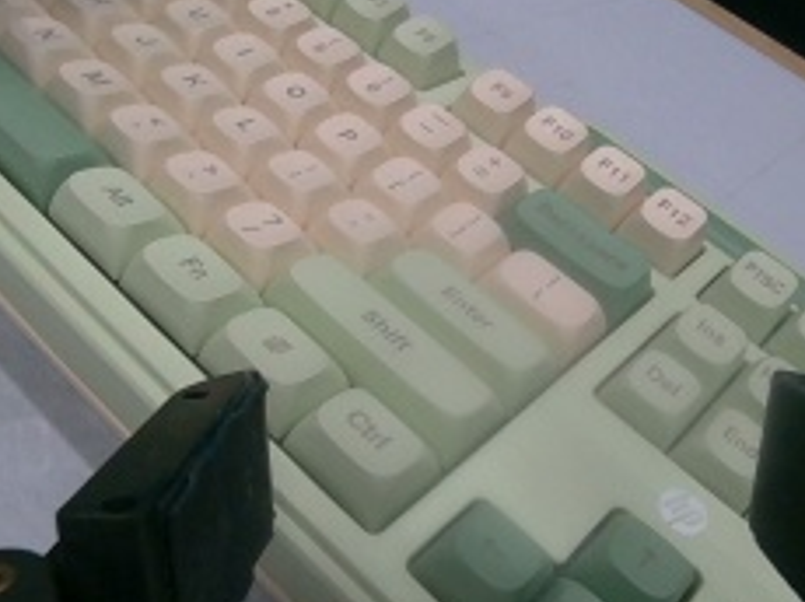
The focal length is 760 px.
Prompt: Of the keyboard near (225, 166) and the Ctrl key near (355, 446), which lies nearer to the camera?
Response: Ctrl key

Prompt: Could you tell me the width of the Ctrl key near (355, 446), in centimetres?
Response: 2.2

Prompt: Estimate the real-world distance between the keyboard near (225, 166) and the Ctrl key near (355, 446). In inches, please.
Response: 2.9

